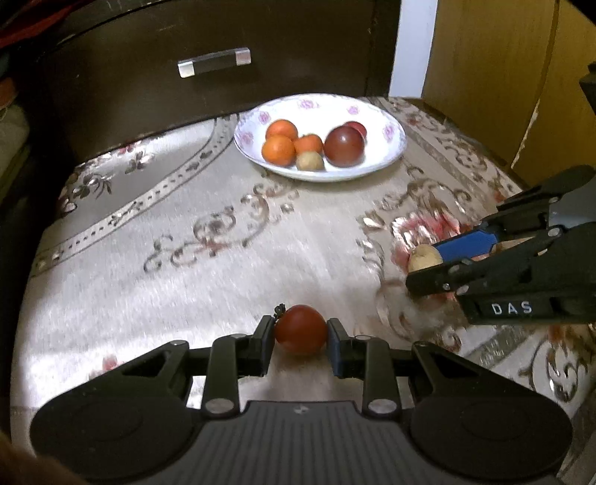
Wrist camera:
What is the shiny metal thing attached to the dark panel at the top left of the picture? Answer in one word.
handle
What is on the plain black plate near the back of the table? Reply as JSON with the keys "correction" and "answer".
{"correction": "The plate is not plain black; it is white with pink and purple flowers around the rim.", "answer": "Several small round fruits or tomatoes in orange, dark red and yellowish colours."}
What's the distance from my viewpoint to the surface at (190, 345) in centimetres?
16.4
How far away does the dark red tomato seen at (345, 146) sit from the point where this was shot in centimetres?
23.9
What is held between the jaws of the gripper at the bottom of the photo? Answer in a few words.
a small red tomato
Taking depth into account, what's the distance between the small red tomato seen at (301, 328) and the metal handle seen at (214, 62) in centimetres?
31.4
